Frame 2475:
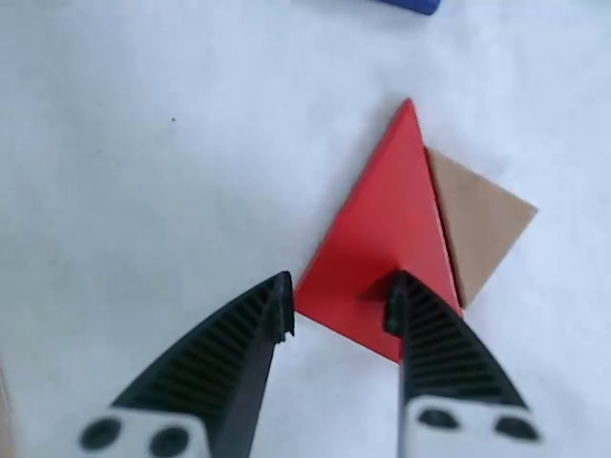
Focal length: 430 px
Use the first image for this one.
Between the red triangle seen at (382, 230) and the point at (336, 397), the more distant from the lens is the point at (336, 397).
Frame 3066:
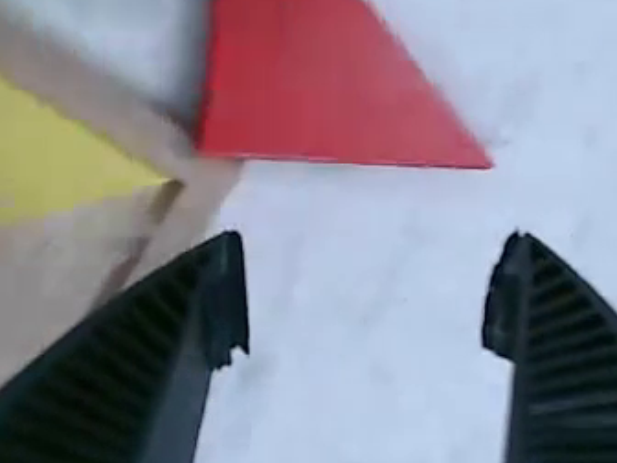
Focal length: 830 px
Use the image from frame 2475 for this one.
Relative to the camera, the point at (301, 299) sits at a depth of 14.5 cm.
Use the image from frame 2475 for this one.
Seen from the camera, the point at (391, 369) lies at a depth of 15.6 cm.
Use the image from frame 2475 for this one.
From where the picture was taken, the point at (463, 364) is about 9.2 cm away.
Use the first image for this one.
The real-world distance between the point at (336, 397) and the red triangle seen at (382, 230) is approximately 6.6 cm.
